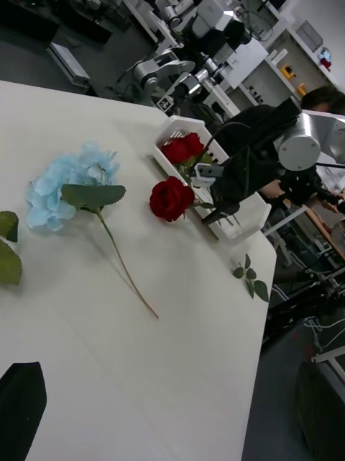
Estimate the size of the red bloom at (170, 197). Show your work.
Physical size ≈ 9.1 cm
Opposite edges: (154, 215), (183, 184)
Size in pixels = √((183 − 154)² + (215 − 184)²) = 42 px
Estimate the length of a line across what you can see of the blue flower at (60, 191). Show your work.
Physical size ≈ 15.1 cm
Opposite edges: (27, 221), (104, 152)
Size in pixels = √((104 − 27)² + (221 − 152)²) = 103 px
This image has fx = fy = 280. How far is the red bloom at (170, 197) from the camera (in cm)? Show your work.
Depth = focal length × physical size / size in pixels = 280 × 9.1 / 42 = 60.7 cm
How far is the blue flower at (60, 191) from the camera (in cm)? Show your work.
Depth = focal length × physical size / size in pixels = 280 × 15.1 / 103 = 41.0 cm
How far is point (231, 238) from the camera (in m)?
0.727
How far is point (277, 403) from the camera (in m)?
1.904
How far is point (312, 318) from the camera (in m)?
1.047
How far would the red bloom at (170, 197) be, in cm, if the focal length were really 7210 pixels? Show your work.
Depth = focal length × physical size / size in pixels = 7210 × 9.1 / 42 = 1562.2 cm
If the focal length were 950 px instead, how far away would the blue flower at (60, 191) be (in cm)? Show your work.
Depth = focal length × physical size / size in pixels = 950 × 15.1 / 103 = 139.3 cm
